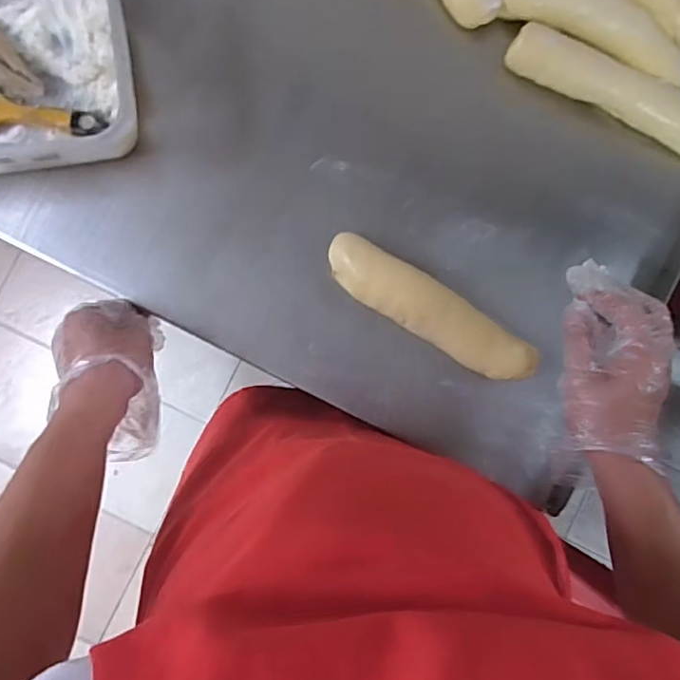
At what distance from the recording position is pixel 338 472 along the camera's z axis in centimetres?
37.8

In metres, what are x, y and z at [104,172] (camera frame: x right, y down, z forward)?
(-0.231, -0.165, 0.554)

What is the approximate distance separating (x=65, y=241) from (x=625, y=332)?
52.0cm

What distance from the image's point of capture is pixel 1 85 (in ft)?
1.77

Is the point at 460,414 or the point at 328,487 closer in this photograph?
the point at 328,487

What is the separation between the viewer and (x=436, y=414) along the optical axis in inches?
22.71

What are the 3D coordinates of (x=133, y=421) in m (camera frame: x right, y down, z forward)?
(-0.192, 0.076, 0.521)

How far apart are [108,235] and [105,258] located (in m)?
0.02

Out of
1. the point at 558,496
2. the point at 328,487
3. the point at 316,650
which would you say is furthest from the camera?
the point at 558,496

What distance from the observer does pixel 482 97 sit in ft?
1.85

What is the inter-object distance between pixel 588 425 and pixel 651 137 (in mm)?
336

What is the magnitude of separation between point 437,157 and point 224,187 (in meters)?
0.22

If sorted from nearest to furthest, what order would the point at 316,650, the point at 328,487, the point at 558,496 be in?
the point at 316,650, the point at 328,487, the point at 558,496

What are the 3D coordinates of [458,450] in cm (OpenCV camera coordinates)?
(12.5, 11.7, 57.1)

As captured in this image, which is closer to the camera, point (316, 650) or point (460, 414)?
point (316, 650)

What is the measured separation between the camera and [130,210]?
0.56 metres

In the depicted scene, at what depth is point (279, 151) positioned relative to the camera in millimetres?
553

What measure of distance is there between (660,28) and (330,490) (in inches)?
22.75

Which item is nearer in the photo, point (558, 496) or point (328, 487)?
point (328, 487)

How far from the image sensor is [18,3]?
0.56 m

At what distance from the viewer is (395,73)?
22.11 inches

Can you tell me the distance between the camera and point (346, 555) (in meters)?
0.27

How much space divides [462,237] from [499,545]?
0.35 m
